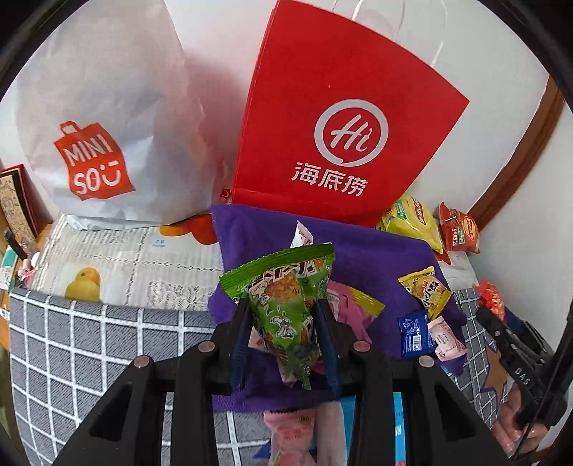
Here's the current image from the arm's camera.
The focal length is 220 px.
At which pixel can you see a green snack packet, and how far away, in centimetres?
(x=287, y=298), 10.5 cm
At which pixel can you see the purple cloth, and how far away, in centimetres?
(x=376, y=257), 31.8 cm
